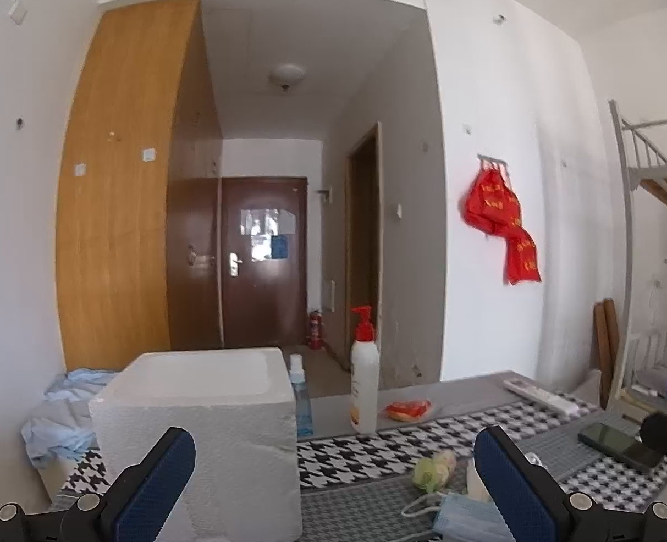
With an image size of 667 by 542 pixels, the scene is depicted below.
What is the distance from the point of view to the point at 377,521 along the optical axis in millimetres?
276

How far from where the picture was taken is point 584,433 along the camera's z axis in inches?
15.08

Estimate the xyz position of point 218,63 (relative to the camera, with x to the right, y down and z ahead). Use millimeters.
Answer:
(-842, -1605, 2104)

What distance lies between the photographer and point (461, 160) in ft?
5.028

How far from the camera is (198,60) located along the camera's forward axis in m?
1.670

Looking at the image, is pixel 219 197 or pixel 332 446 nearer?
pixel 332 446

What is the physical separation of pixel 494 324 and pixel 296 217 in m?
2.815

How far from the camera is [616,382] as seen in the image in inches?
42.74

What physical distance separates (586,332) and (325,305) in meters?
2.668

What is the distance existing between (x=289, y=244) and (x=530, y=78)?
303.7 centimetres

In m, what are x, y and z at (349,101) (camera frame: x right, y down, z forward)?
(0.151, -1.618, 2.920)

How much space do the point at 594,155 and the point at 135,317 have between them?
301.3cm

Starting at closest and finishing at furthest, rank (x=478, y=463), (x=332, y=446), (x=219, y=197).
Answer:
(x=478, y=463), (x=332, y=446), (x=219, y=197)

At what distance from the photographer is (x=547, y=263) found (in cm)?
169.5

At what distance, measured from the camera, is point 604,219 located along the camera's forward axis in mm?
1864

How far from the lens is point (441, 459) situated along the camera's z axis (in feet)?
1.133

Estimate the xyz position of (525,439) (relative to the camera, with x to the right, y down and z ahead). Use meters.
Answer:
(0.304, 0.249, 0.417)

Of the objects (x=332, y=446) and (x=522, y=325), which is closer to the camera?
(x=332, y=446)

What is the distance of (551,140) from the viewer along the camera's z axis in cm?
170.7

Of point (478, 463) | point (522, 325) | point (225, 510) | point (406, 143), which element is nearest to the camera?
point (478, 463)

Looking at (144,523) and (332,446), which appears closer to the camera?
(144,523)

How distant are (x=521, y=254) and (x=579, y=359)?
1.049 m

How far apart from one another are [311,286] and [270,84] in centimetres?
233.1
